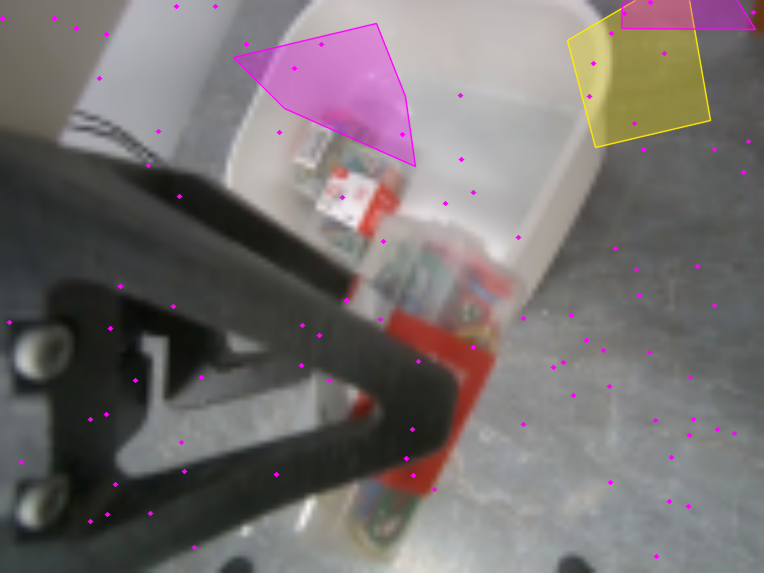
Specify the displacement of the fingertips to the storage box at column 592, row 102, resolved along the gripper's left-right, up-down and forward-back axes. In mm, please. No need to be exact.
74 millimetres right / 83 millimetres up / 134 millimetres forward
